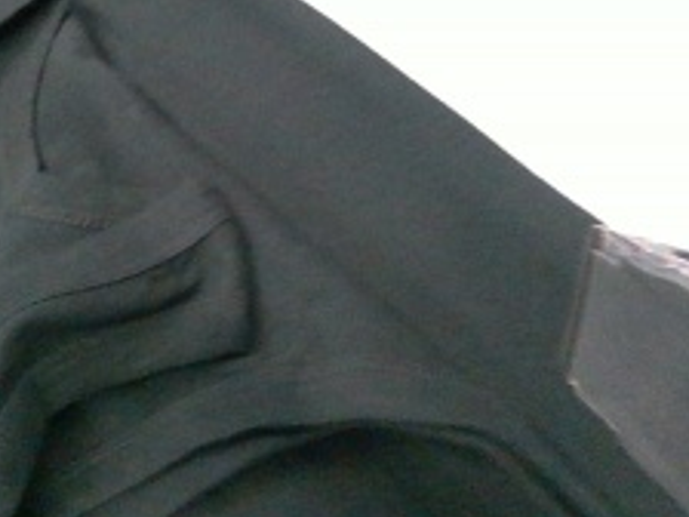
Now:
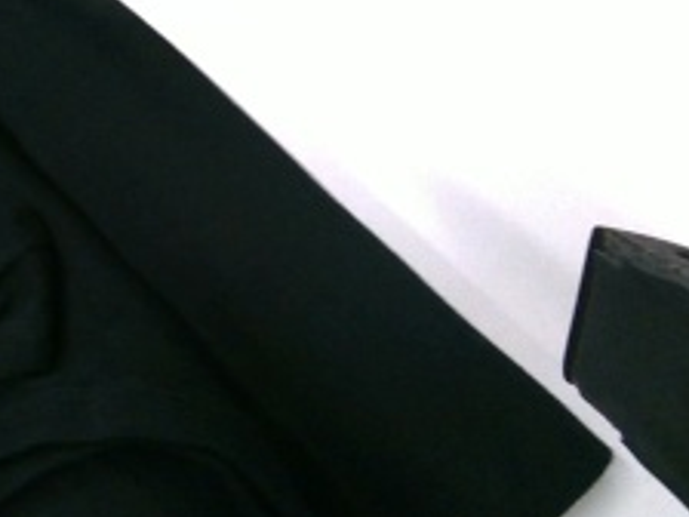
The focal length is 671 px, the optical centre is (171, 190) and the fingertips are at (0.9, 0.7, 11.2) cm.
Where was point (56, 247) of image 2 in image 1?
[241, 222]
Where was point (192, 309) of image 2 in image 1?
[396, 286]
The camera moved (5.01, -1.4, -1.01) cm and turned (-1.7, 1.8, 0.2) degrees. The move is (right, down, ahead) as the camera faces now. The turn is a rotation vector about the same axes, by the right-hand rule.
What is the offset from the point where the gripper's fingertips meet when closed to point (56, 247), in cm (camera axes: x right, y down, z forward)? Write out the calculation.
In image 1: (241, 222)
Lens distortion: small
With the camera's turn undone = (241, 222) rotated by (1.7, -1.8, -0.2) degrees = (220, 202)
Disparity in x = 220 - 56 = 164 px
Pixels from centre = 220 - 171 = 49 px
Depth = (focal length × move right - pixels from centre × move ahead) / disparity = (671 × 5.01 - 49 × (-1.01)) / 164 = (3361.71 - (-49.49)) / 164 = 3411.2 / 164 = 20.8 cm
Right of the camera = (x - centre x) × depth / focal length = (56 - 171) × 20.8 / 671 = -3.6 cm
Down from the camera = (y - centre y) × depth / focal length = (247 - 190) × 20.8 / 671 = 1.8 cm
Offset = (right, down, depth) - fingertips = (-3.6, 1.8, 20.8) - (0.9, 0.7, 11.2) = (-4.5, 1.1, 9.6) cm
Between the fingers? no
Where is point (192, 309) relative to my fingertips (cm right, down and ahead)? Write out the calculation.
In image 1: (396, 286)
Lens distortion: small
With the camera's turn undone = (396, 286) rotated by (1.7, -1.8, -0.2) degrees = (372, 264)
Disparity in x = 372 - 192 = 180 px
Pixels from centre = 372 - 171 = 201 px
Depth = (focal length × move right - pixels from centre × move ahead) / disparity = (671 × 5.01 - 201 × (-1.01)) / 180 = (3361.71 - (-203.01)) / 180 = 3564.72 / 180 = 19.8 cm
Right of the camera = (x - centre x) × depth / focal length = (192 - 171) × 19.8 / 671 = 0.6 cm
Down from the camera = (y - centre y) × depth / focal length = (309 - 190) × 19.8 / 671 = 3.5 cm
Offset = (right, down, depth) - fingertips = (0.6, 3.5, 19.8) - (0.9, 0.7, 11.2) = (-0.3, 2.8, 8.6) cm
Between the fingers? no
